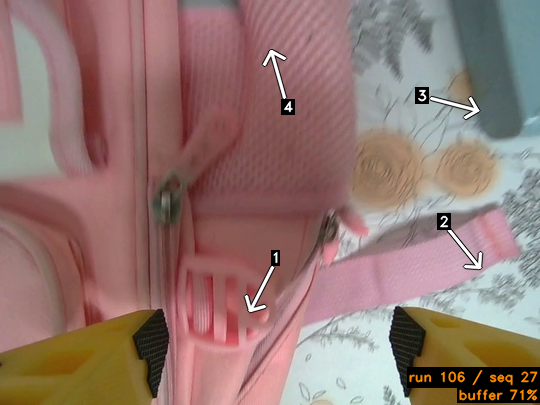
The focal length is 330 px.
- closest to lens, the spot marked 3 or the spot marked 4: the spot marked 4
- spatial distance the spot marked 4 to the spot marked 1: 3 inches
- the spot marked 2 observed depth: 6 inches
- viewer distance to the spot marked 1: 5 inches
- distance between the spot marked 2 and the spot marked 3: 3 inches
